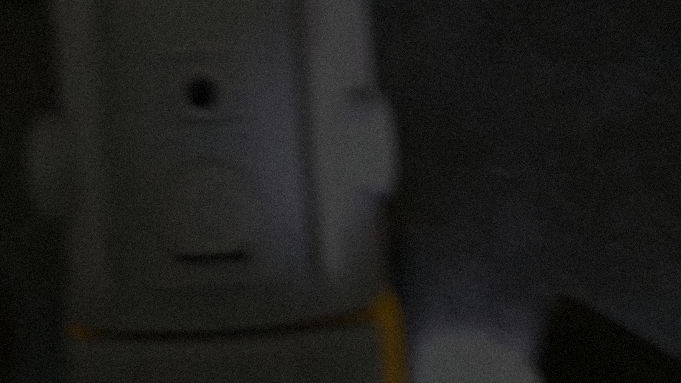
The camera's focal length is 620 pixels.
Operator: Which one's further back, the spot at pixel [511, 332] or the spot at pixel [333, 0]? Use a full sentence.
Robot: Seen from the camera, of the spot at pixel [511, 332] and the spot at pixel [333, 0] the further one is the spot at pixel [511, 332].
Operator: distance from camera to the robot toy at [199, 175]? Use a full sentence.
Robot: The camera depth at the robot toy at [199, 175] is 7.4 cm.
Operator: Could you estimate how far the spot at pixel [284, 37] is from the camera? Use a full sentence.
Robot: The spot at pixel [284, 37] lies at roughly 7.7 cm from the camera.
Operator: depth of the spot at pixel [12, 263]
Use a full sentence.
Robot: In camera coordinates, the spot at pixel [12, 263] has a depth of 13.7 cm.
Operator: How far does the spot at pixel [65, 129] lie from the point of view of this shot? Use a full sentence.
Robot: Seen from the camera, the spot at pixel [65, 129] lies at a depth of 7.6 cm.
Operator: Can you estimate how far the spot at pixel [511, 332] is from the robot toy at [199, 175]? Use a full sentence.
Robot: The segment joining the robot toy at [199, 175] and the spot at pixel [511, 332] has a length of 10.5 cm.
